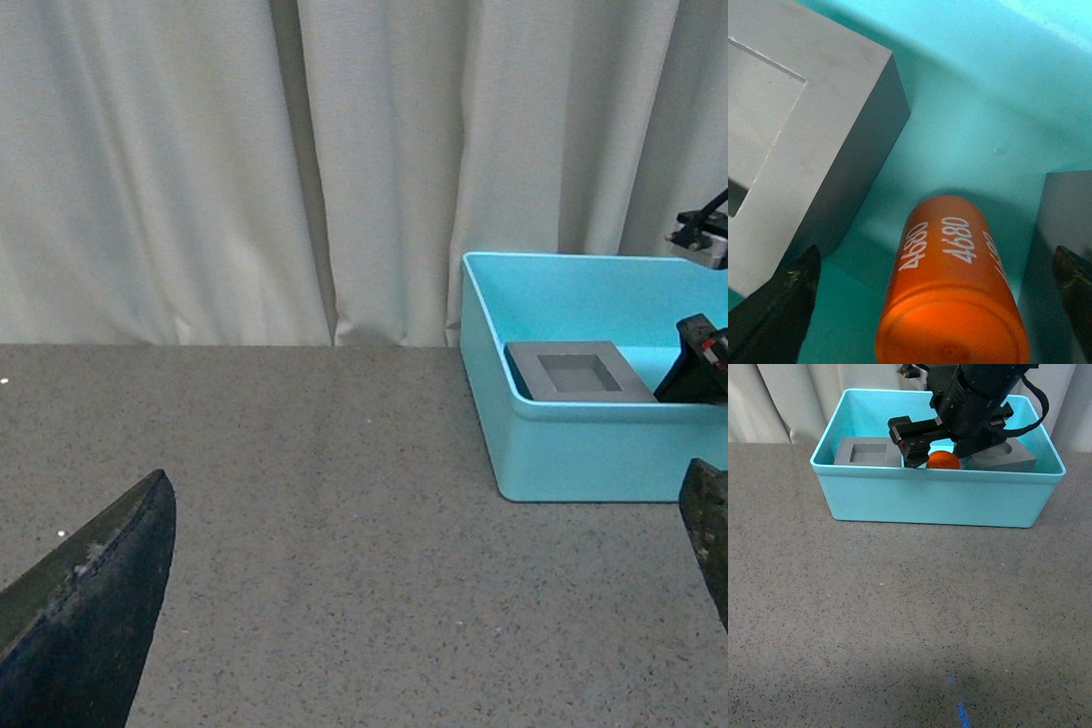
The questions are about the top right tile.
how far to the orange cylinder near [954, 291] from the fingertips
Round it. 2 cm.
